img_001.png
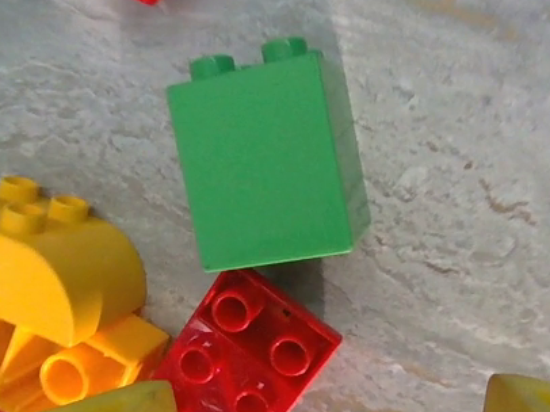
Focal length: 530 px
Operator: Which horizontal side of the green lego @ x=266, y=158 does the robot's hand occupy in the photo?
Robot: right
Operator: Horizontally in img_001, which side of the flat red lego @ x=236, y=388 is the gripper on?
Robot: right
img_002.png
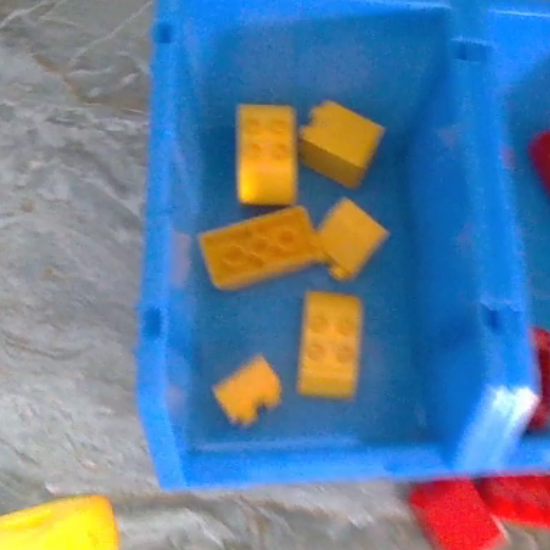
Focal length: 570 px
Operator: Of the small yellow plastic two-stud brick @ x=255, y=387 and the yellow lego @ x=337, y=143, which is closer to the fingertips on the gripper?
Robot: the small yellow plastic two-stud brick
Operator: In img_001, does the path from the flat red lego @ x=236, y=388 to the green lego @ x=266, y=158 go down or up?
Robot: up
